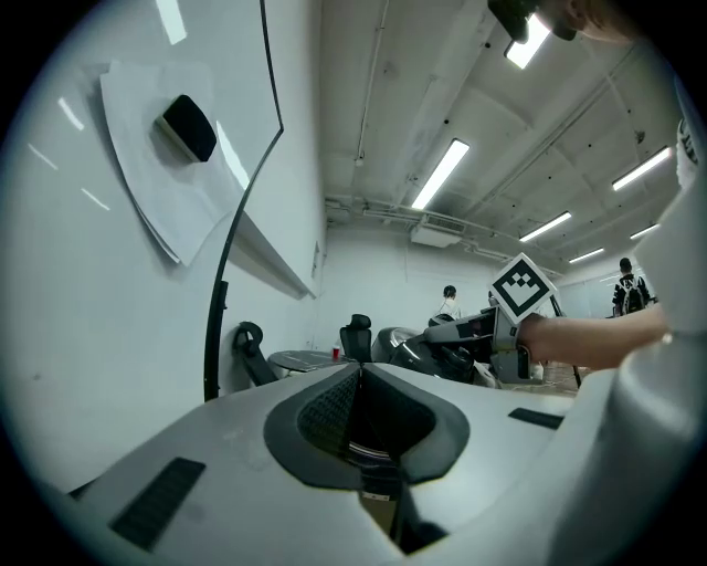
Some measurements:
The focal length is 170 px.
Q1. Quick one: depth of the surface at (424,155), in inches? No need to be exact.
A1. Approx. 74 inches.

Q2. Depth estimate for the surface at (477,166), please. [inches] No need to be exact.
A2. Approx. 77 inches.

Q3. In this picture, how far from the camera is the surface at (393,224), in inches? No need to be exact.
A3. Approx. 140 inches.

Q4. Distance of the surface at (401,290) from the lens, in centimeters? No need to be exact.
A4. Approx. 326 centimeters.

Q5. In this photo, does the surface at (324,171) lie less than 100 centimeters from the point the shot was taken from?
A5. No.

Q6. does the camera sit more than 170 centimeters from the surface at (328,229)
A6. Yes.

